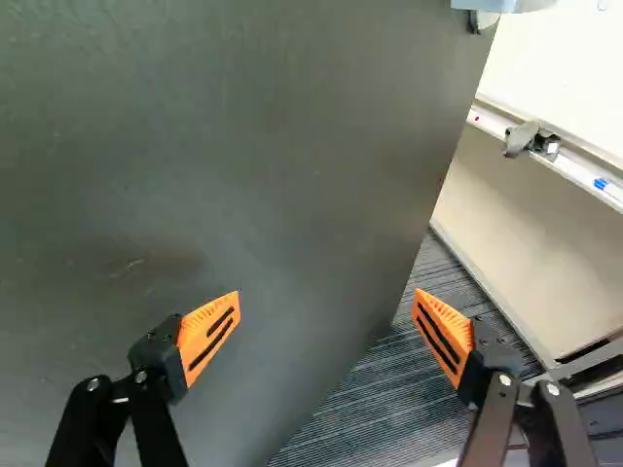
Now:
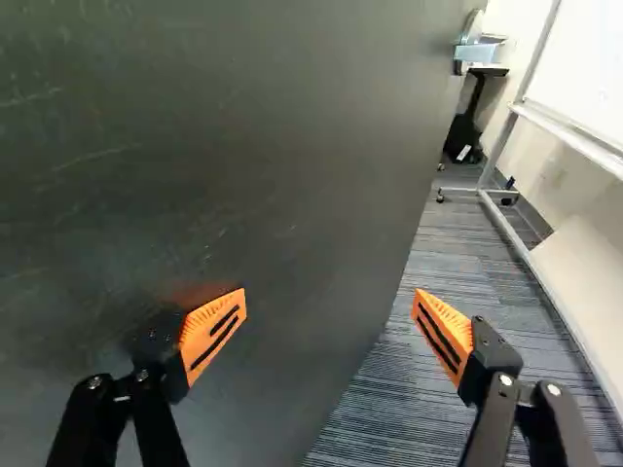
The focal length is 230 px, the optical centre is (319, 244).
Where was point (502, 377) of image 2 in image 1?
on the gripper
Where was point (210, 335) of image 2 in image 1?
on the gripper
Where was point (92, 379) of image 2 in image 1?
on the gripper
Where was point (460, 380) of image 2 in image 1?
on the gripper
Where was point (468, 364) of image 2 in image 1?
on the gripper
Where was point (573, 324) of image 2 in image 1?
[438, 224]
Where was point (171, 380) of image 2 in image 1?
on the gripper
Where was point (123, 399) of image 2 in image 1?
on the gripper
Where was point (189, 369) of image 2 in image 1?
on the gripper
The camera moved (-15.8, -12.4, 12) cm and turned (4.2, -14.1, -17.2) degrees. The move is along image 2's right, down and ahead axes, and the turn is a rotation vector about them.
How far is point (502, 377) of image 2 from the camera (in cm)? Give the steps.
Same point in image 1: it moves with the camera, so can't triangulate
Estimated depth ≈ 10.2 cm
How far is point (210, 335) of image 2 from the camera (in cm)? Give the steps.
Same point in image 1: it moves with the camera, so can't triangulate
Estimated depth ≈ 14.4 cm
